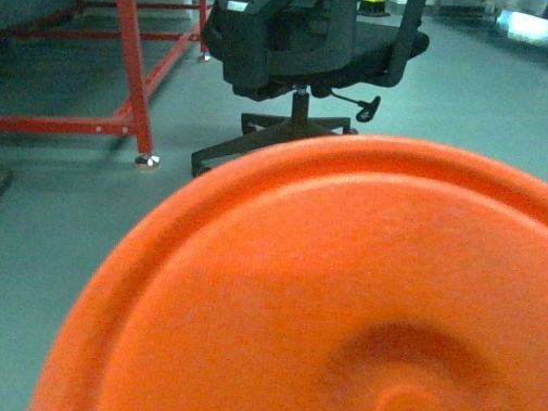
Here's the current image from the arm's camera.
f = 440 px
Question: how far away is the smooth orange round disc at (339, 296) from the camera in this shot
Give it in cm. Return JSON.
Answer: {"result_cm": 8.6}

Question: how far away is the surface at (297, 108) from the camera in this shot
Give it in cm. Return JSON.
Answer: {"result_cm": 128.0}

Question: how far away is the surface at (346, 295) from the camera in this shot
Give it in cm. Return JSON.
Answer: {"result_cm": 8.6}

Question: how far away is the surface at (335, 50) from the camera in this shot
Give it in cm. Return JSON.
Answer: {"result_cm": 94.4}

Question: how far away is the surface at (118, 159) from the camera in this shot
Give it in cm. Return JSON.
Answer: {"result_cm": 141.6}

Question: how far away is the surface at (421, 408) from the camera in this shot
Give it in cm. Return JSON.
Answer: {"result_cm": 8.0}

